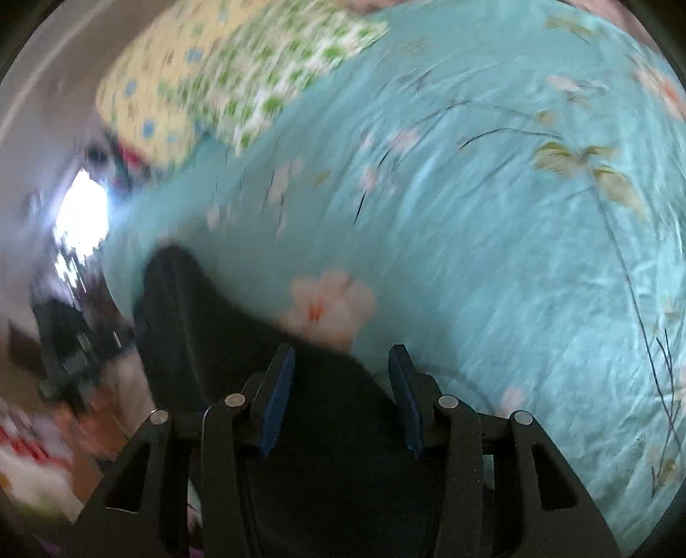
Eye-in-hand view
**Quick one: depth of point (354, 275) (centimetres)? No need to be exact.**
About 15 cm from the camera.

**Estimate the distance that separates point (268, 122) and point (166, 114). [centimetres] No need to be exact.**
It comes to 22 cm.

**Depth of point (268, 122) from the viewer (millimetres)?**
Around 344 mm.

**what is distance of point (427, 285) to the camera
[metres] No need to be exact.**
Point (427, 285) sits about 0.13 m away.

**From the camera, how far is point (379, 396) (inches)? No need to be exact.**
The depth is 4 in.

